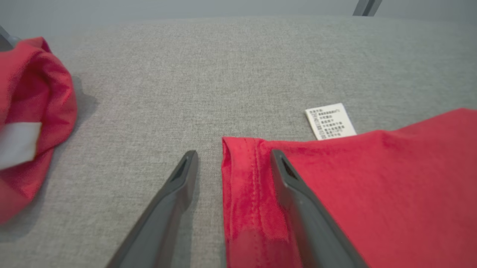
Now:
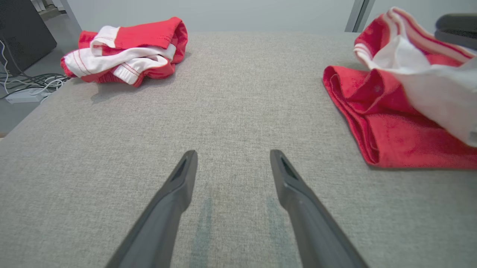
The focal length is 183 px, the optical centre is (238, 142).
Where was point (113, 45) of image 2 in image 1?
out of view
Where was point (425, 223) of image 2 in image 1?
out of view
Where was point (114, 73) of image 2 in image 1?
out of view
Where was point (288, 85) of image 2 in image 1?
hidden
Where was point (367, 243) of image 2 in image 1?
out of view
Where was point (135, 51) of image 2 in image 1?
out of view
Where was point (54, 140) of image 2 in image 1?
out of view
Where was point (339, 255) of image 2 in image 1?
on the gripper
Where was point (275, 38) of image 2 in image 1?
[267, 47]
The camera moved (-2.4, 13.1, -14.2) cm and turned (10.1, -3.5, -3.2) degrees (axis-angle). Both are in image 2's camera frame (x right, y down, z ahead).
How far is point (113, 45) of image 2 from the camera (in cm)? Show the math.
In image 1: out of view, so can't triangulate
Depth by eye ≈ 19.7 cm
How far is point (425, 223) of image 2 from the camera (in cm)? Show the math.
In image 1: out of view, so can't triangulate
Depth by eye ≈ 12.0 cm
